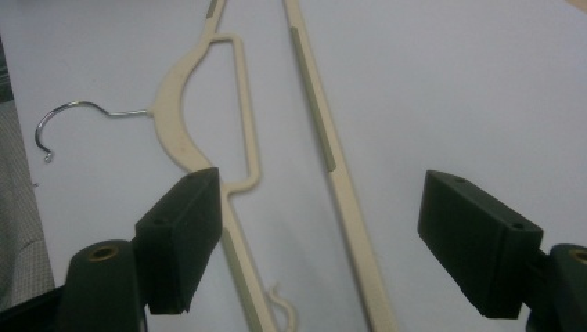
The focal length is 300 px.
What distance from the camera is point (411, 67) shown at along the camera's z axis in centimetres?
25.2

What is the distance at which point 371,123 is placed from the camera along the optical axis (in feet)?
0.73

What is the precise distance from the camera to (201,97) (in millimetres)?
229

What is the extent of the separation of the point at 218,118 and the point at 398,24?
7.52 inches

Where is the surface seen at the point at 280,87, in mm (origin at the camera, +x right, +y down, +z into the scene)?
(-9, -62, 236)

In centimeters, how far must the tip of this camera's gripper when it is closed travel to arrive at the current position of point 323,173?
8.9

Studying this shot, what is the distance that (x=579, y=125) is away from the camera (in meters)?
0.22

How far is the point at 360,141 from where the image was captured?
0.699 ft

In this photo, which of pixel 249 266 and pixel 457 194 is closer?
pixel 457 194

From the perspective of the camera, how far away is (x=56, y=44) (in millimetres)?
253

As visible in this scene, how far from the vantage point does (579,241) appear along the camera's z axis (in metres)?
0.18

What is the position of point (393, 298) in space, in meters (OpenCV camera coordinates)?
(0.056, 0.072, 0.164)

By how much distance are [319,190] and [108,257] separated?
14.2 centimetres

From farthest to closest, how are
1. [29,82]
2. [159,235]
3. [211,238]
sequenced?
[29,82] > [211,238] > [159,235]

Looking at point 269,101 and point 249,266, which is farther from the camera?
point 269,101

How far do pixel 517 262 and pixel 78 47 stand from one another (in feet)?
1.06

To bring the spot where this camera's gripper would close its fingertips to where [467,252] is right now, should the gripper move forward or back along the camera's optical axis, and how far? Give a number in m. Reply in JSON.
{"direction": "back", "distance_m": 0.034}

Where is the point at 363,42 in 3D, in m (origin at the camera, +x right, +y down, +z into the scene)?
(0.063, -0.111, 0.265)

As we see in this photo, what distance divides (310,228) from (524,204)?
0.457 ft

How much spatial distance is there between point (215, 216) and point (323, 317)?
0.10m

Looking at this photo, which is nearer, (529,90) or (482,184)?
(482,184)

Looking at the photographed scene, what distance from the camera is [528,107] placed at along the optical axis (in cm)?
23.3

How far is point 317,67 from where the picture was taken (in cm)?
24.8

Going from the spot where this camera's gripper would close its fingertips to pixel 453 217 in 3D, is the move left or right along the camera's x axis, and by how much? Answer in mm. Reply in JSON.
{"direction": "right", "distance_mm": 36}

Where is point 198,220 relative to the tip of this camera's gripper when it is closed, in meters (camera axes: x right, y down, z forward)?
(-0.034, 0.006, -0.033)

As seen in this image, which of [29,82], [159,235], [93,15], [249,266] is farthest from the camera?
[93,15]
